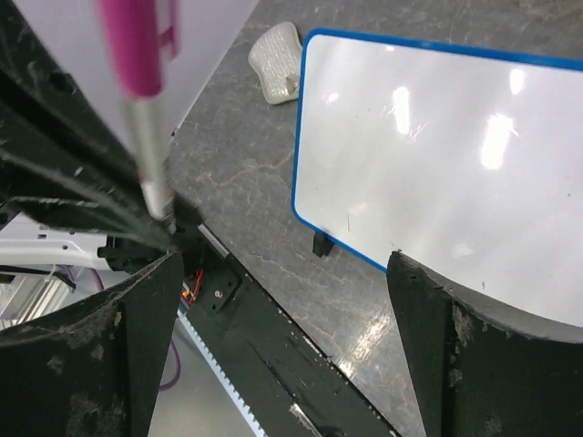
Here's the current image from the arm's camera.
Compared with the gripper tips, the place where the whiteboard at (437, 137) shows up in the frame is higher.
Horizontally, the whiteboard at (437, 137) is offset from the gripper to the right.
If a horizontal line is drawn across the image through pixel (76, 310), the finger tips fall above it.
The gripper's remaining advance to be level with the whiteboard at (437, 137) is 14.6 cm.
